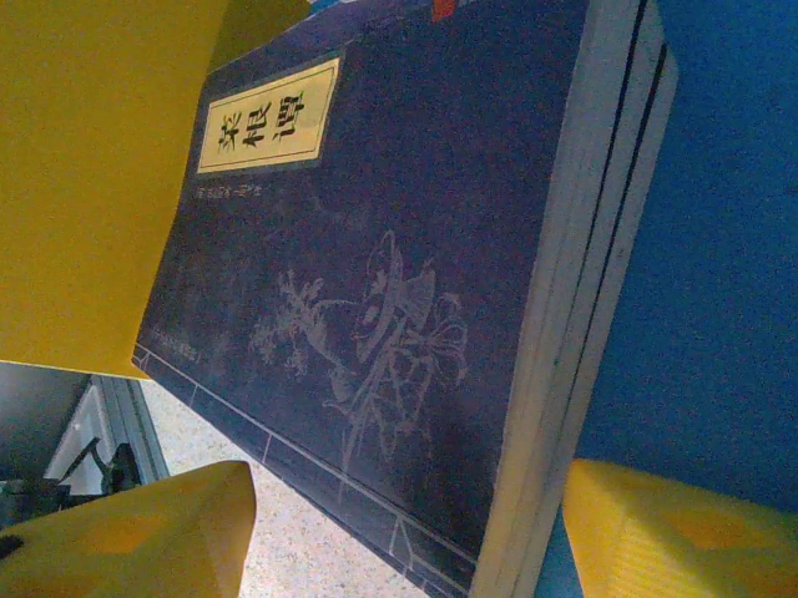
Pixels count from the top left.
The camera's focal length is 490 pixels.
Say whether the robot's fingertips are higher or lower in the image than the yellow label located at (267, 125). The robot's fingertips are lower in the image.
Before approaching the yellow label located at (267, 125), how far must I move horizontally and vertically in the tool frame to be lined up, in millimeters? The in-plane displacement from the gripper axis to the yellow label located at (267, 125) amounts to 45 millimeters left and 54 millimeters up.
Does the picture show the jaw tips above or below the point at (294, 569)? In the picture, the jaw tips are above the point at (294, 569).
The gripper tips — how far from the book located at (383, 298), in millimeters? From the end effector fingertips to the book located at (383, 298) it is 39 millimeters.
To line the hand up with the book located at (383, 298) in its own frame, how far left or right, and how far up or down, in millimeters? To line the gripper up with the book located at (383, 298) in its own frame, it should move 5 millimeters left and 26 millimeters up.
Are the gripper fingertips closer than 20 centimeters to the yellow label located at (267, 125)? yes
